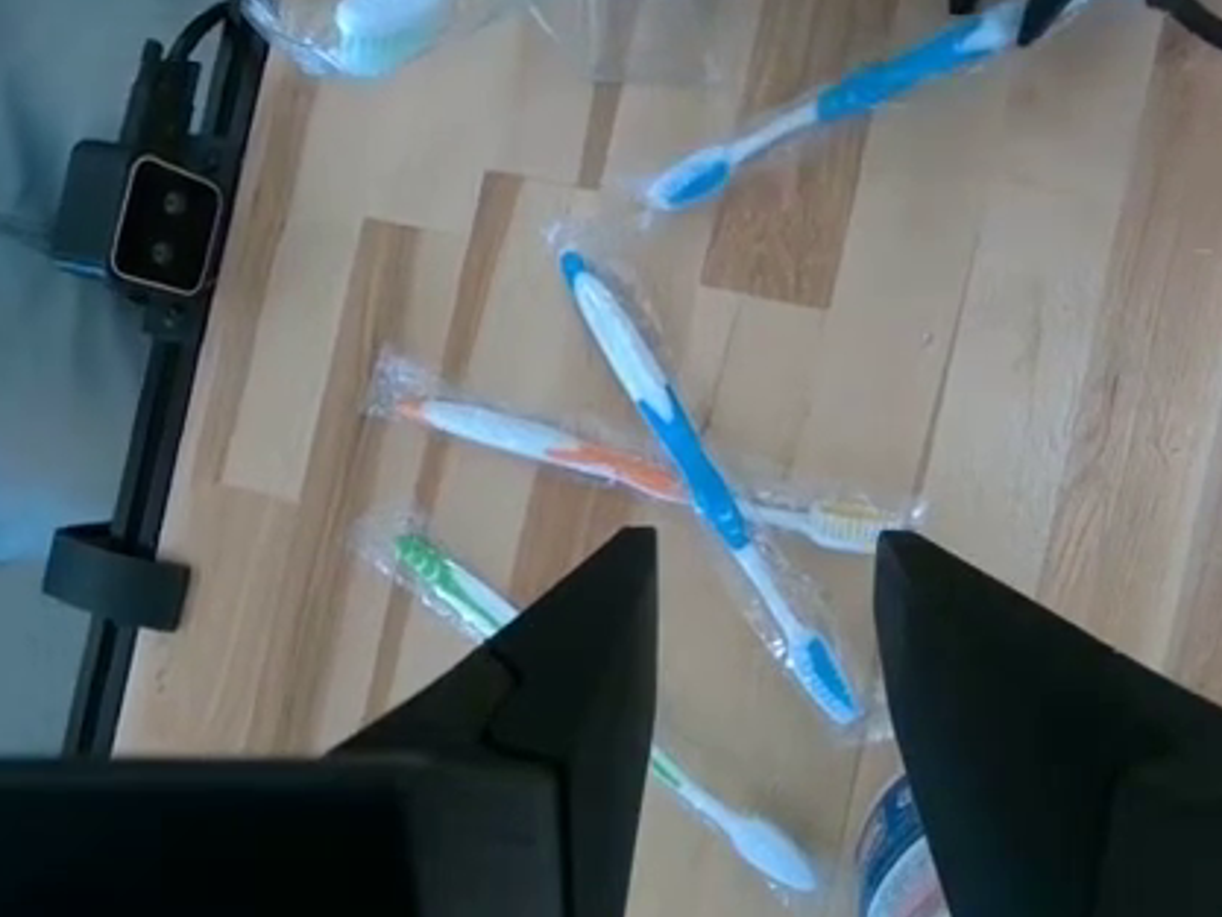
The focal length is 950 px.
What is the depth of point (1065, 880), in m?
0.063
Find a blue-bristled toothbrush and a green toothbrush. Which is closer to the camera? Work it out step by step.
Blue-bristled toothbrush: pixel (810, 660), depth ≈ 30.6 cm
Green toothbrush: pixel (458, 593), depth ≈ 34.3 cm
Compare the depths: 30.6 < 34.3
Closer: blue-bristled toothbrush
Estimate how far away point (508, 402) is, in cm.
34.6
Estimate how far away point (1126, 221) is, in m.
0.316
